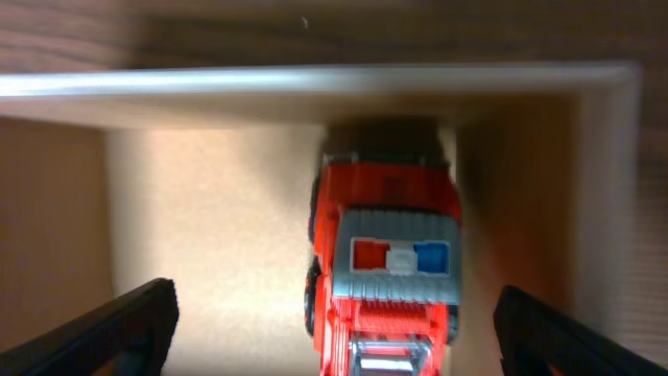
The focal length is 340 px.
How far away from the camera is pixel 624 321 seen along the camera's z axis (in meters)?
0.174

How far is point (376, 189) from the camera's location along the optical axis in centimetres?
11.8

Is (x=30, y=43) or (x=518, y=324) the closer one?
(x=518, y=324)

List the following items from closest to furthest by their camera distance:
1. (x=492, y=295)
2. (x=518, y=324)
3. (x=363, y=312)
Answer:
(x=518, y=324) < (x=363, y=312) < (x=492, y=295)

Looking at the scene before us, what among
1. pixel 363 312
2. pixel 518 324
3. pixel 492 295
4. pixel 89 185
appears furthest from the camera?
pixel 89 185

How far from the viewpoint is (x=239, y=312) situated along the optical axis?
18.0 centimetres

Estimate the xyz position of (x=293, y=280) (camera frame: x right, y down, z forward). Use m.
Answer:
(-0.019, 0.049, 0.176)

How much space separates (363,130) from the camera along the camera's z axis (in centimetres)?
16.9

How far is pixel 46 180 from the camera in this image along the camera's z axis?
13.9cm

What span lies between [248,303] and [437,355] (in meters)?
0.105

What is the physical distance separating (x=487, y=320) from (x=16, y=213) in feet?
0.608

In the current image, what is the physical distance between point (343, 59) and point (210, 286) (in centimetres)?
13.7

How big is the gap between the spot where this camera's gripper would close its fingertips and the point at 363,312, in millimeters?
15

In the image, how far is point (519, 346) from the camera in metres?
0.084

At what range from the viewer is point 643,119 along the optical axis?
0.165m

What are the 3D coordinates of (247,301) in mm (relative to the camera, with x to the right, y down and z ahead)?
(-44, 61, 179)

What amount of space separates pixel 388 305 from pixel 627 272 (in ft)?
0.492

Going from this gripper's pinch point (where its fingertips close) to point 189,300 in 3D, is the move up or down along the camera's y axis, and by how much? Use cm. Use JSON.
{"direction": "down", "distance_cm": 2.6}

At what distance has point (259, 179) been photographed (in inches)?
6.85

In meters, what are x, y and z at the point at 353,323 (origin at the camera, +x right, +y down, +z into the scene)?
(0.007, 0.043, 0.107)

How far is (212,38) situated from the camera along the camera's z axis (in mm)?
170

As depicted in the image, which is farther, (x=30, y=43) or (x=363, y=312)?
(x=30, y=43)

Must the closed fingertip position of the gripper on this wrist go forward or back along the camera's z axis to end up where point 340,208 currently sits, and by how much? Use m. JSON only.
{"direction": "forward", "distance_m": 0.020}

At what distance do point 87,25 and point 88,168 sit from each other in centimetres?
7.5

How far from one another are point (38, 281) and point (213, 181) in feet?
0.265

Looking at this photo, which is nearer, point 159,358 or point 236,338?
point 159,358

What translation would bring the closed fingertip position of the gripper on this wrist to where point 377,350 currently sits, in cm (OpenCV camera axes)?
(1.5, 1.9, 1.6)
